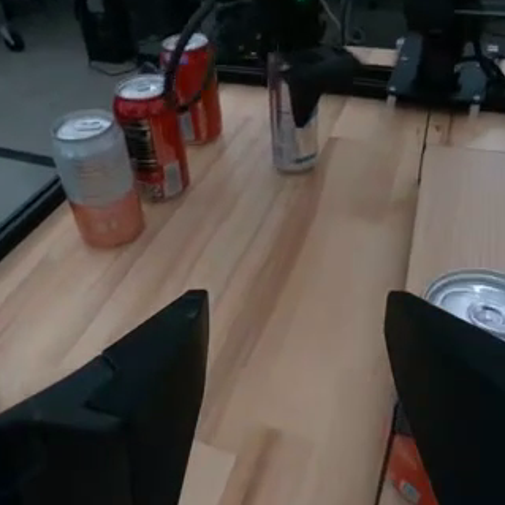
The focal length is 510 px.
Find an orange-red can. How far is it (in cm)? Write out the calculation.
Location: (148, 121)
Edges: (133, 78), (173, 196)
Apparent size = √((173 - 133)² + (196 - 78)²) = 125 px
Physical size ≈ 12.7 cm
Distance = focal length · physical size / apparent size = 510 · 12.7 / 125 = 51.8 cm
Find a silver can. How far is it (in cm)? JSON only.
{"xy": [475, 293], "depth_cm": 21.7}
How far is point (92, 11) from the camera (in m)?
2.84
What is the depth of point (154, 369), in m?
0.07
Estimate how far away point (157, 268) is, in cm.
48.3
